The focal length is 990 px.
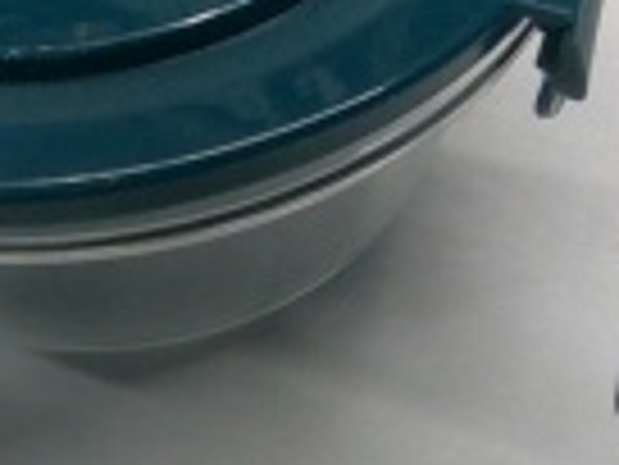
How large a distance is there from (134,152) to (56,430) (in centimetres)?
7.0

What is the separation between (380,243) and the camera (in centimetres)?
18.3

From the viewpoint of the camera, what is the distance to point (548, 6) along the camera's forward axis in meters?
0.124

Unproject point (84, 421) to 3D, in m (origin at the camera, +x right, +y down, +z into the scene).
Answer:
(-0.037, 0.031, 0.162)

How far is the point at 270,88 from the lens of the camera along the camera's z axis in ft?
0.378

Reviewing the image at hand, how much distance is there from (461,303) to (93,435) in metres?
0.065

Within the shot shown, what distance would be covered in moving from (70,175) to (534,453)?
90 mm

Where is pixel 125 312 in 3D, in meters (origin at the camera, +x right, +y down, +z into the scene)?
(-0.026, 0.011, 0.139)

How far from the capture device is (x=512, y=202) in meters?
0.190

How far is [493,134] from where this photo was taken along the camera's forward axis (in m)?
0.199

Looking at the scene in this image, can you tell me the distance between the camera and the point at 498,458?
0.163 meters

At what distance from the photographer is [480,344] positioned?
174 millimetres

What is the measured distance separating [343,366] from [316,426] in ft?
0.038

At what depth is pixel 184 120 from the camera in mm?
112

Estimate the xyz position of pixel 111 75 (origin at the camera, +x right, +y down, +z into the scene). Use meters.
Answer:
(-0.023, -0.019, 0.116)

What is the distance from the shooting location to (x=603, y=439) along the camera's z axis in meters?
0.166

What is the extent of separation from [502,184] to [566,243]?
0.015 meters

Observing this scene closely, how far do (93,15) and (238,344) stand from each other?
0.070 meters
